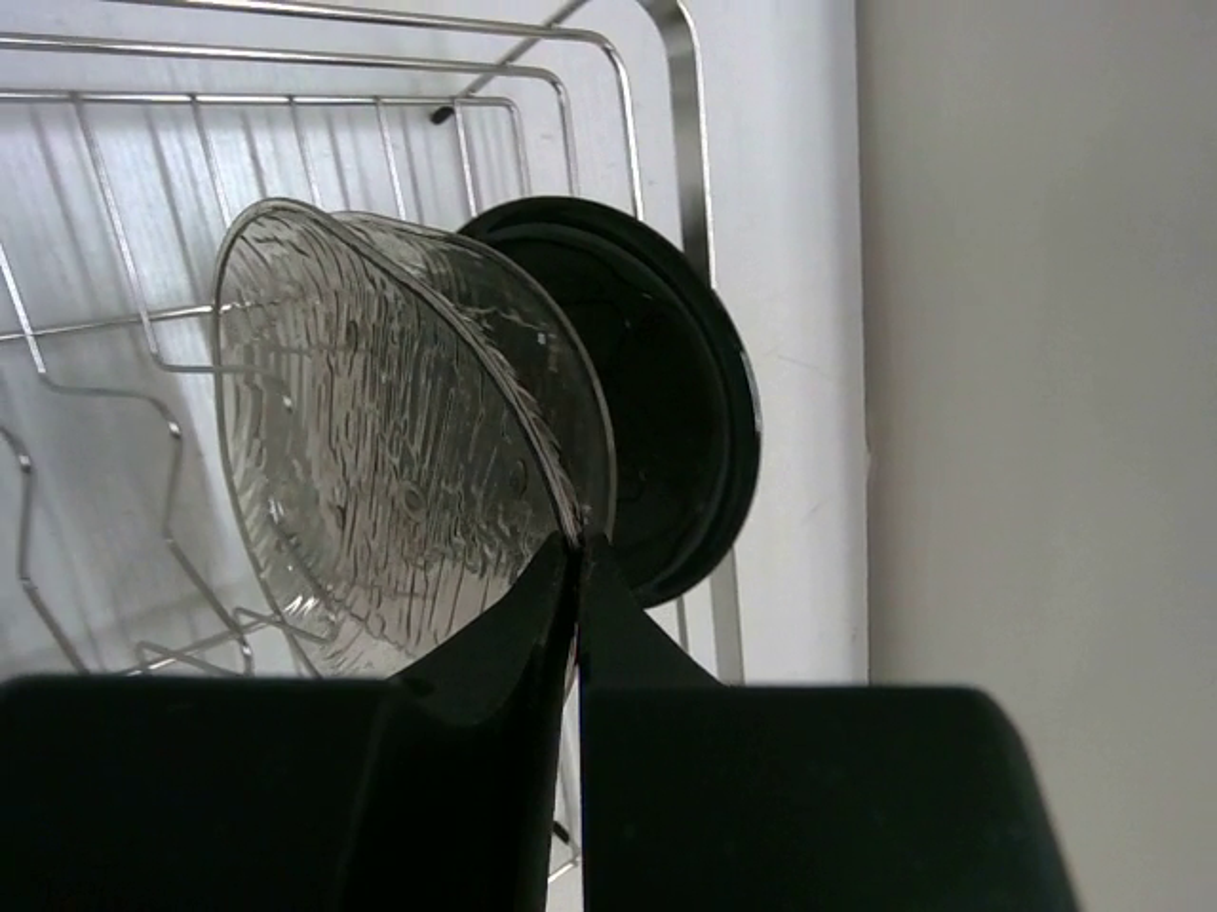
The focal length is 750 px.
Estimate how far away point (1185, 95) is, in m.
0.368
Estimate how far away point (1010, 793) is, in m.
0.031
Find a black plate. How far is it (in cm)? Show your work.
Location: (660, 341)
Opposite edges: (559, 198), (727, 552)
Apparent size = sqrt((727 - 559)**2 + (552 - 198)**2) = 392 px
Actual size ~ 12.6 cm
Depth = focal length * actual size / apparent size = 750 * 12.6 / 392 = 24.1 cm
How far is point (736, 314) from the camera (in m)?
0.441
